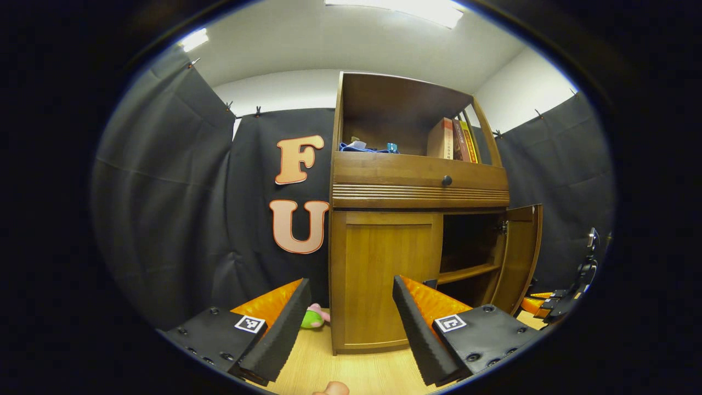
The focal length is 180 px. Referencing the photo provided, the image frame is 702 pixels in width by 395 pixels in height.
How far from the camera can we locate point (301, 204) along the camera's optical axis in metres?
0.864

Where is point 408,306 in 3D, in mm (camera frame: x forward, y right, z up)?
(93, 39, -82)

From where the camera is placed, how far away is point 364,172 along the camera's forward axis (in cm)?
41.0

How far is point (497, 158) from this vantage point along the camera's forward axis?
0.443m

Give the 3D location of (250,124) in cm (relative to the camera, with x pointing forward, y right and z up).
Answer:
(97.2, -69.1, 59.6)

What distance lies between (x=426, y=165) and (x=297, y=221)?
67.8 centimetres

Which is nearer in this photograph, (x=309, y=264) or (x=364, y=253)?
(x=364, y=253)

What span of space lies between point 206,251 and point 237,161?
617mm

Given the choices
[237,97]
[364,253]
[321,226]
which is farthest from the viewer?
[237,97]

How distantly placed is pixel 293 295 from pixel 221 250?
0.902 meters

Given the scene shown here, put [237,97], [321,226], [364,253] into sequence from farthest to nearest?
1. [237,97]
2. [321,226]
3. [364,253]

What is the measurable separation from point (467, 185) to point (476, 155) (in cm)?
30.2

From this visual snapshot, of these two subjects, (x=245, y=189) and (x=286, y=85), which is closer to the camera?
(x=245, y=189)

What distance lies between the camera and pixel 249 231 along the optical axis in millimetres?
860

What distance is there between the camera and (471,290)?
50.6cm

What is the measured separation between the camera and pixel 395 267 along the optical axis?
382 millimetres

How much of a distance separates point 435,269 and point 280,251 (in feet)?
2.537

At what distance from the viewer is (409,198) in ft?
1.307

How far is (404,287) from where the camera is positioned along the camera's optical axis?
12.2 cm

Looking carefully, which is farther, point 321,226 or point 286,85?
point 286,85

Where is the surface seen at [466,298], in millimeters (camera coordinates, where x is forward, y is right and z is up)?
(524, 510, -491)

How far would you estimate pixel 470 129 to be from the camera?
59.2 cm

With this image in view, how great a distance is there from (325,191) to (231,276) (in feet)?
2.475
